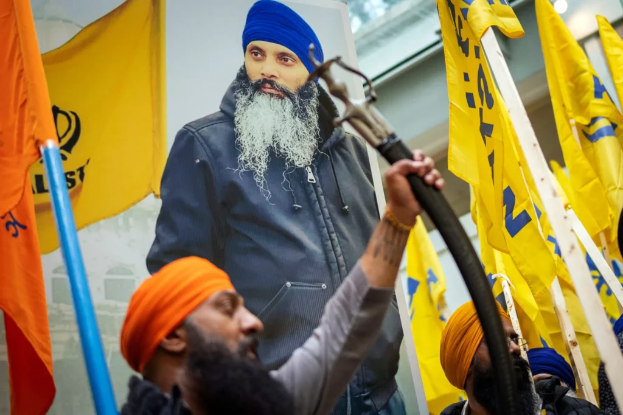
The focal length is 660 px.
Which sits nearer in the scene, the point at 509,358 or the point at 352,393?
the point at 509,358

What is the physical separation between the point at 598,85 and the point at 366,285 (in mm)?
3111

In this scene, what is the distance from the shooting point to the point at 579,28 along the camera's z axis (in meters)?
5.77

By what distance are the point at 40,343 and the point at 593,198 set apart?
314 cm

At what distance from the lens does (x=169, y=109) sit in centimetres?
266

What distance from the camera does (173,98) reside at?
2.68 m

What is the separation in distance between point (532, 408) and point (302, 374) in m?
1.31

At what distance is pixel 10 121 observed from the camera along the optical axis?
2.08m

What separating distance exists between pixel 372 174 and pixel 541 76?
161 inches

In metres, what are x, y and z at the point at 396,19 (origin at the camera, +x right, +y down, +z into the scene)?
(0.82, -1.81, 6.41)

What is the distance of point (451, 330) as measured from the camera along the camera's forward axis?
8.94 feet

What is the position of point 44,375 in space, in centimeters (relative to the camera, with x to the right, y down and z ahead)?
(-81, 51, 202)

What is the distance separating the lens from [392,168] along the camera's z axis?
60.1 inches

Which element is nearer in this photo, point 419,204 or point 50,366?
point 419,204

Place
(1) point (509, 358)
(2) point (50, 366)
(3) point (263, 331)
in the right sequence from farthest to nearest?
(3) point (263, 331) → (2) point (50, 366) → (1) point (509, 358)

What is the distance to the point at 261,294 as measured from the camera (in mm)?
2461

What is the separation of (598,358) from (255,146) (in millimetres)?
2578

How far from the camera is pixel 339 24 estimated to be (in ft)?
10.4

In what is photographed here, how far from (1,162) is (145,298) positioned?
77 centimetres

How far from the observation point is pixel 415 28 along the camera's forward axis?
21.6ft

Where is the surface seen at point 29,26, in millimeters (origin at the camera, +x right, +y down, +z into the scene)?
(-883, -566, 2078)

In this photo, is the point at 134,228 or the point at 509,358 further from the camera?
the point at 134,228

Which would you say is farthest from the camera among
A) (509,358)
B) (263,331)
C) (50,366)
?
(263,331)
